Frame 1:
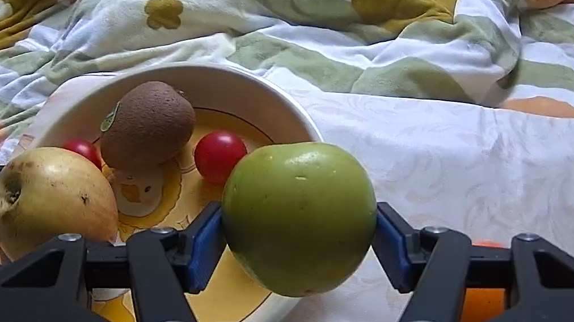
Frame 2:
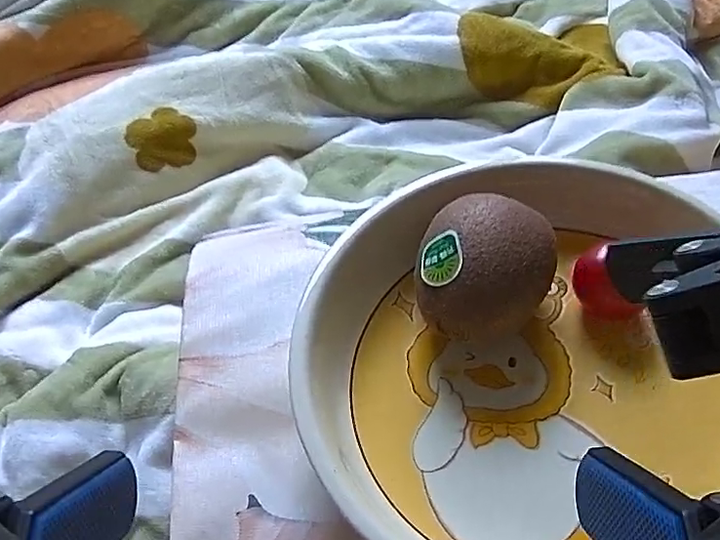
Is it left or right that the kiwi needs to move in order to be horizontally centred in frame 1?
right
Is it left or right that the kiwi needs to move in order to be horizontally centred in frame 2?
left
